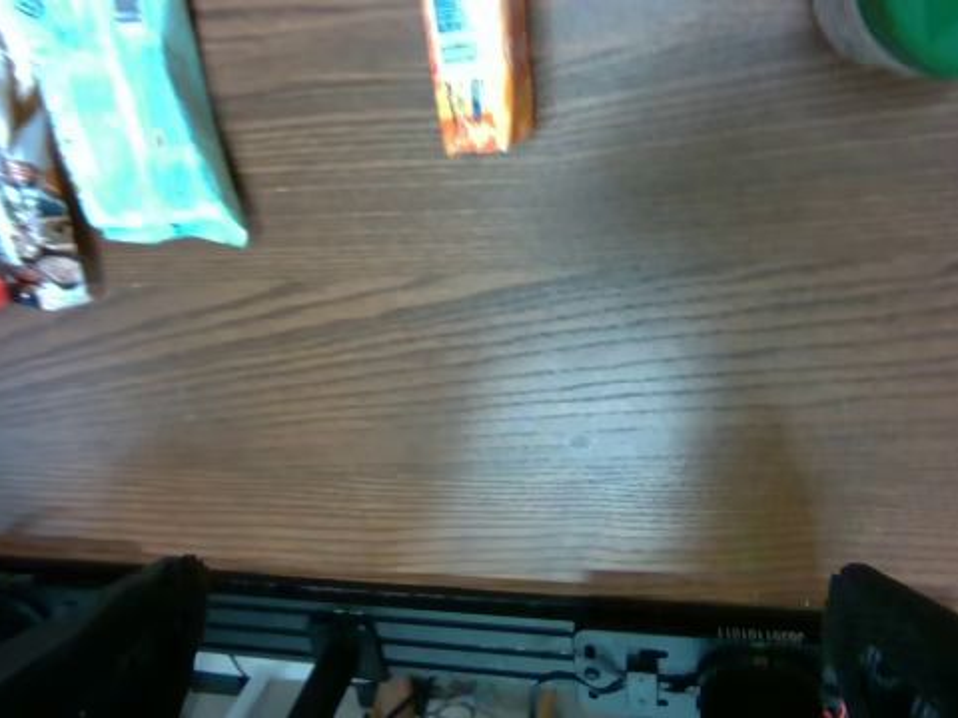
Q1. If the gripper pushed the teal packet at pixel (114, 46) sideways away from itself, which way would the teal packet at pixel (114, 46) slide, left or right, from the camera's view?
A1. Left.

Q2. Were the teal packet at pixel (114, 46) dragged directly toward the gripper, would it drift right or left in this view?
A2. Right.

